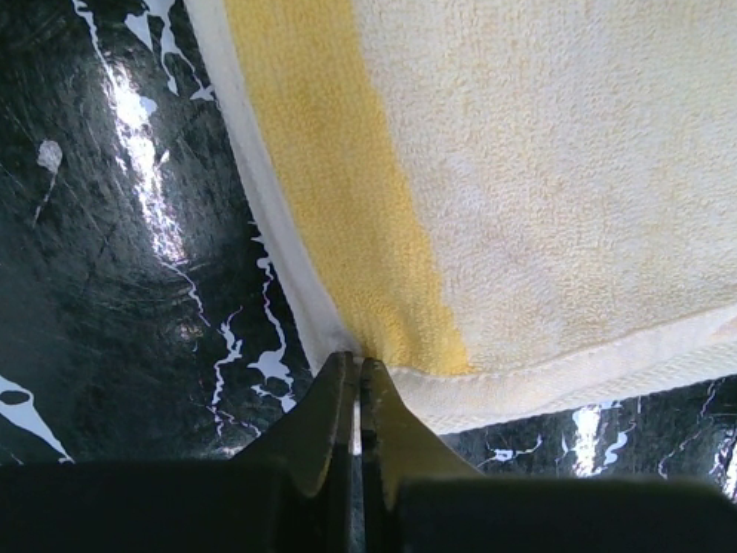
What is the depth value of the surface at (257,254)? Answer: around 138 mm
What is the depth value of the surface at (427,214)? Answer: around 132 mm
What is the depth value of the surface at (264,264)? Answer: around 139 mm
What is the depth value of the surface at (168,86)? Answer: around 119 mm
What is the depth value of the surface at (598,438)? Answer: around 181 mm
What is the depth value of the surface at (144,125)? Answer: around 122 mm
